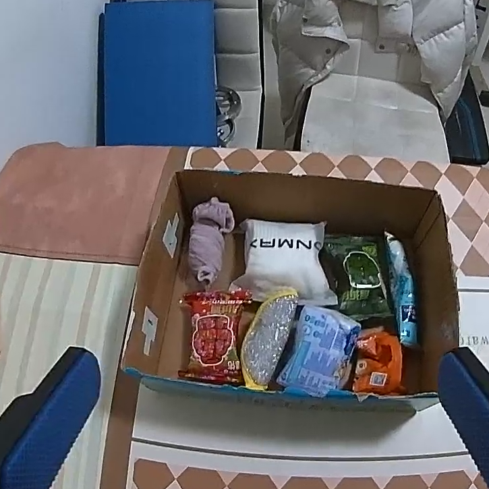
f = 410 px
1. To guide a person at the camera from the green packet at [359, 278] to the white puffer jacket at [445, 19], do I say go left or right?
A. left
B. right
B.
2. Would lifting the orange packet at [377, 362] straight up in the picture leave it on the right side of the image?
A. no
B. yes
B.
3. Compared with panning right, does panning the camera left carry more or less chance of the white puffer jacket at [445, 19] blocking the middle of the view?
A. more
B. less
B.
